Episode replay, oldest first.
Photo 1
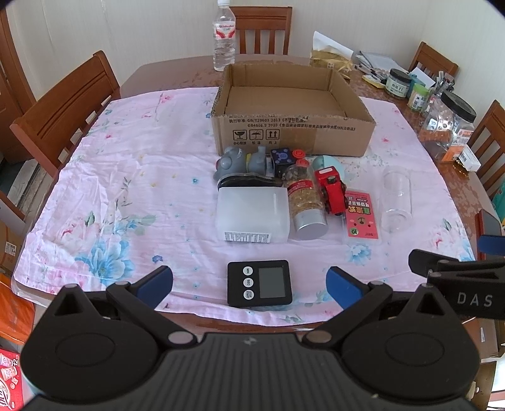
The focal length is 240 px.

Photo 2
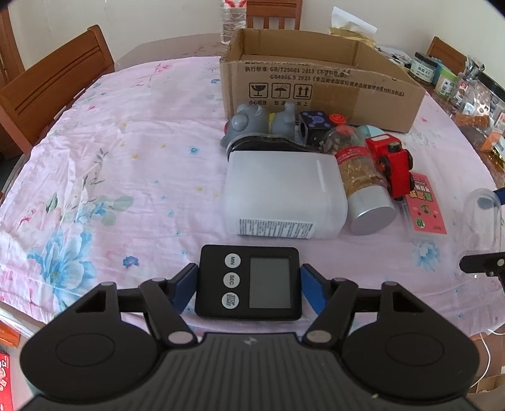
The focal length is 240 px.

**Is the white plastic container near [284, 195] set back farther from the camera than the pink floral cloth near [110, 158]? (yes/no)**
no

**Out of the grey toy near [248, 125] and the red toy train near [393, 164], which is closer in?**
the red toy train

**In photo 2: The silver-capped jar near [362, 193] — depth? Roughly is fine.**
approximately 16 cm

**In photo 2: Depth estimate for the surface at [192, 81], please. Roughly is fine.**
approximately 33 cm

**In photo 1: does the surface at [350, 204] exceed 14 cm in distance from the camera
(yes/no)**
yes

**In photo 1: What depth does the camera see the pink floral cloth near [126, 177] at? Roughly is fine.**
approximately 34 cm

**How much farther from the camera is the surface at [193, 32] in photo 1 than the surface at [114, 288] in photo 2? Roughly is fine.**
97 cm

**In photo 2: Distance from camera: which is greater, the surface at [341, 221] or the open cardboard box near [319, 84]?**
the open cardboard box near [319, 84]

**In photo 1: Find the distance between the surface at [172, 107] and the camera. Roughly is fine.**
approximately 46 cm

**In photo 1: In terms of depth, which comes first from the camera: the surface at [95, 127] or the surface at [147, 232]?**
the surface at [147, 232]

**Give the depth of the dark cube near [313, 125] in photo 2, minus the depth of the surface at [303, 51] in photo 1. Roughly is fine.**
-96 cm

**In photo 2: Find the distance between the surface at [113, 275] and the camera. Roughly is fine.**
approximately 15 cm

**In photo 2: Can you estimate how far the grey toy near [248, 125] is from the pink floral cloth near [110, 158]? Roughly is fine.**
approximately 16 cm

